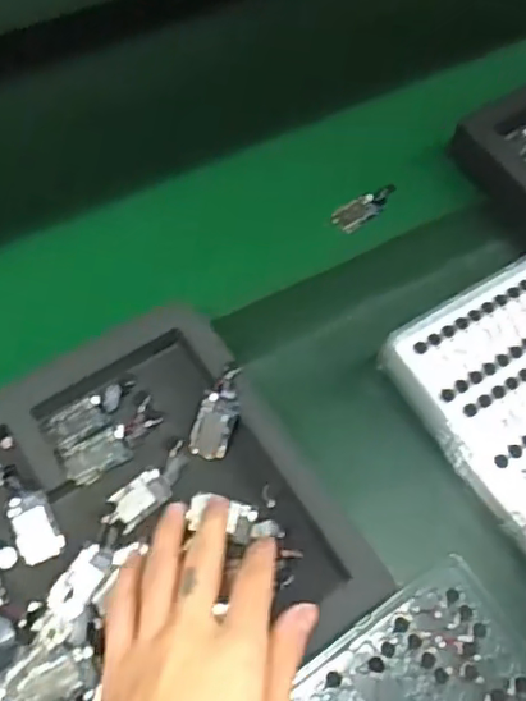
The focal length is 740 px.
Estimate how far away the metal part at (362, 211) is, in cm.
57.4
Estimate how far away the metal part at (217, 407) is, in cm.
44.9
